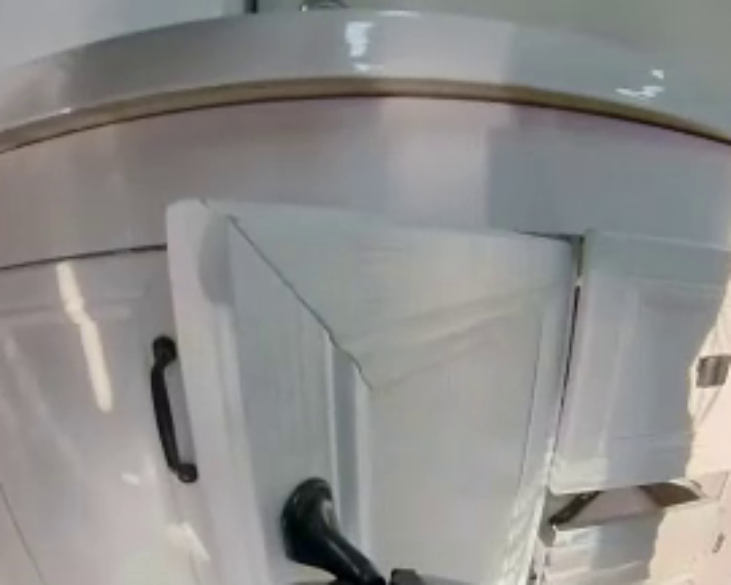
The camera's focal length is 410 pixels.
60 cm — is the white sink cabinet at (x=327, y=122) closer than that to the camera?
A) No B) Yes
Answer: B) Yes
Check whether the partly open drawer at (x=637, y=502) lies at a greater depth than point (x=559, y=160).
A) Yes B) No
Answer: A) Yes
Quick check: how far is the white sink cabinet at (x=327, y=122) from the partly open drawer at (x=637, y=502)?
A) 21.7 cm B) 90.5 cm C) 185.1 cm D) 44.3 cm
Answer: D) 44.3 cm
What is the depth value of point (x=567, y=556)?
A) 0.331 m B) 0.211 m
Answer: A) 0.331 m
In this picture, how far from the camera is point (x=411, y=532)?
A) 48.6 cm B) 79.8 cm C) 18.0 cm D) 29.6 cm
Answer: D) 29.6 cm
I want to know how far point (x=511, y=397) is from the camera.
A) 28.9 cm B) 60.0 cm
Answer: A) 28.9 cm
